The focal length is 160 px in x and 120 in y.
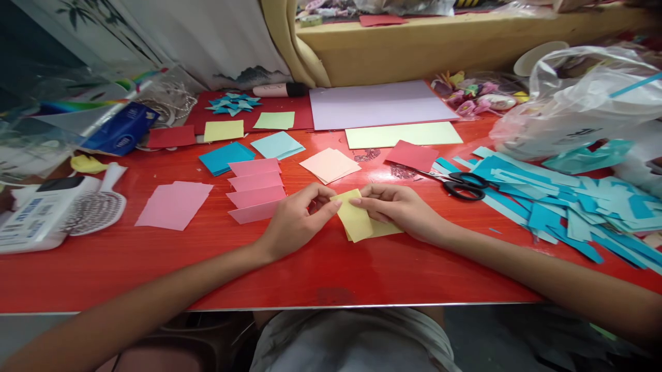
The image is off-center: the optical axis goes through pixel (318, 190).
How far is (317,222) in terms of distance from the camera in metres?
0.163

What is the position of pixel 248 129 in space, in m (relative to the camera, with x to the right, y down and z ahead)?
(-0.150, -0.173, 0.351)

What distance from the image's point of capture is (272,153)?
0.999 feet

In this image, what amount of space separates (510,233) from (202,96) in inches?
27.63

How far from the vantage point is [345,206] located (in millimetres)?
192

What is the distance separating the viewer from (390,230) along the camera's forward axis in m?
0.216

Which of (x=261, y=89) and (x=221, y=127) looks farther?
(x=261, y=89)

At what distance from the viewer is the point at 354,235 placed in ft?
0.615

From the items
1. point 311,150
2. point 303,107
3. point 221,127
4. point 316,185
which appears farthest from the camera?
point 303,107

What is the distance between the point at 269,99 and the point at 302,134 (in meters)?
0.202

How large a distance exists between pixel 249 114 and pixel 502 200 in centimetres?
51.6

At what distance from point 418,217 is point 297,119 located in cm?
34.9

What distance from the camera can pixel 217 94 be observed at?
0.421m

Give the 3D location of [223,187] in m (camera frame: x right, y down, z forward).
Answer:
(-0.160, -0.005, 0.273)

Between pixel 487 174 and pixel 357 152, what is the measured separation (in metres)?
0.204

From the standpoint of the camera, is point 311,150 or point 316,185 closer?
point 316,185

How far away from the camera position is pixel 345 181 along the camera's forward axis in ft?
0.870

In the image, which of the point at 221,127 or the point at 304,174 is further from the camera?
the point at 221,127

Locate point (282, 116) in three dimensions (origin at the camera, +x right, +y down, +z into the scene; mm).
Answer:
(-82, -222, 374)

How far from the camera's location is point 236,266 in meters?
0.165

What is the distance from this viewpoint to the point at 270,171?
247 millimetres

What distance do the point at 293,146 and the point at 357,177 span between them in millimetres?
146

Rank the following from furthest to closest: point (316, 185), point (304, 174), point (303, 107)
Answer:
1. point (303, 107)
2. point (304, 174)
3. point (316, 185)
